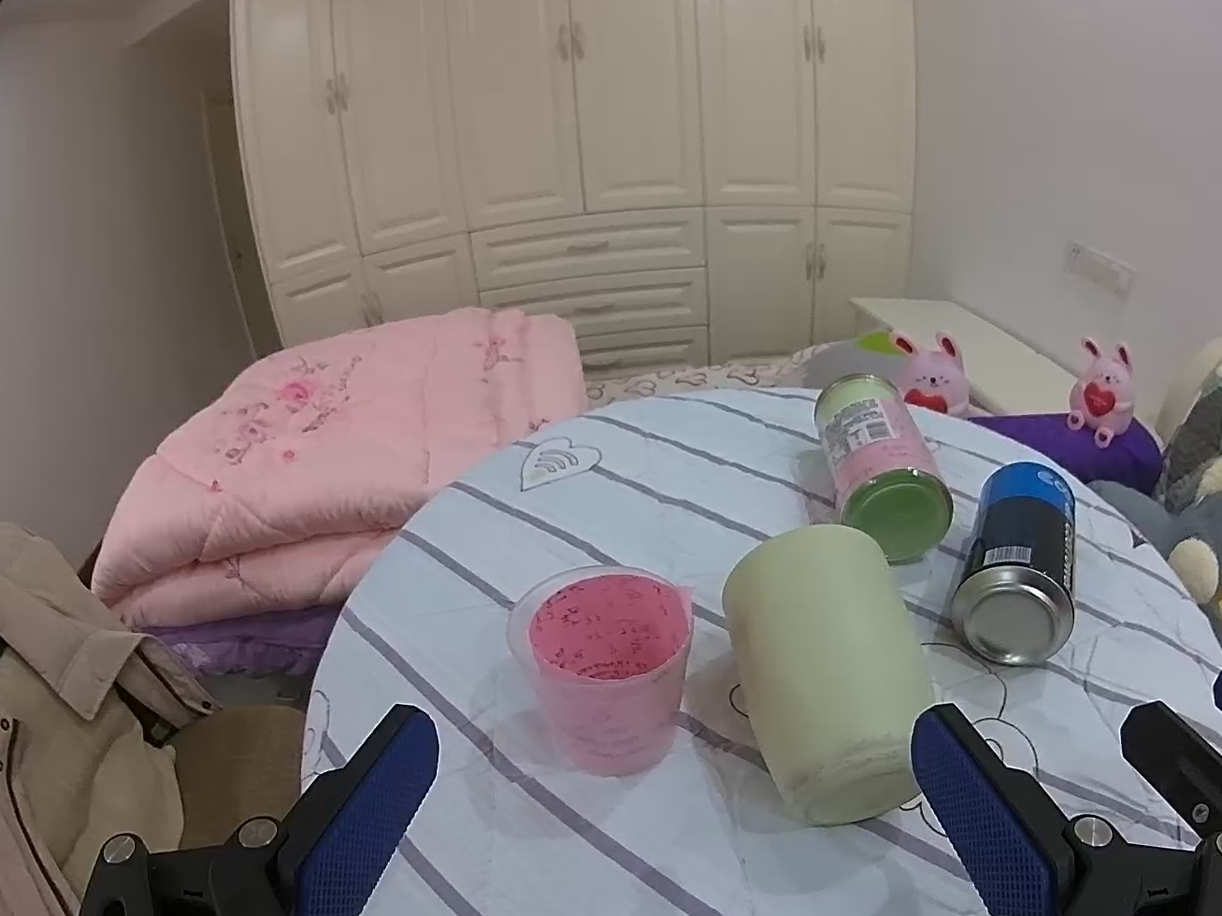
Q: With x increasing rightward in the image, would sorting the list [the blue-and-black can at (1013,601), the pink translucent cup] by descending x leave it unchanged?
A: yes
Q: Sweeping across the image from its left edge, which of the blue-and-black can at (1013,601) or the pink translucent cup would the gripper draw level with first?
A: the pink translucent cup
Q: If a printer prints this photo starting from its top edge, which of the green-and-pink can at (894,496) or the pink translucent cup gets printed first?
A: the green-and-pink can
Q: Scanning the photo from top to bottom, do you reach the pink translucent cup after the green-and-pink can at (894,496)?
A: yes
